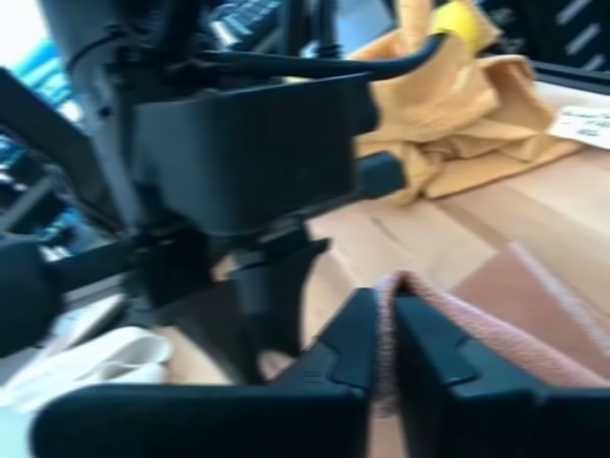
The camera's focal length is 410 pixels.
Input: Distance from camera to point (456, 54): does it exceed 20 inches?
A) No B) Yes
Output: A
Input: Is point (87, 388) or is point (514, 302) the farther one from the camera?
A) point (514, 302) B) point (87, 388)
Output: A
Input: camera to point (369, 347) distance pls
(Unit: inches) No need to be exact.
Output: 3 inches
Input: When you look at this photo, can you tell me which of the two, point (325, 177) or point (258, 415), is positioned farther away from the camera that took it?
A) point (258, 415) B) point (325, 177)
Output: B
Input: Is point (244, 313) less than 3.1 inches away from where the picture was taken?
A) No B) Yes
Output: A
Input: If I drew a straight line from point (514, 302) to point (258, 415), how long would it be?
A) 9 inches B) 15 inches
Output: A
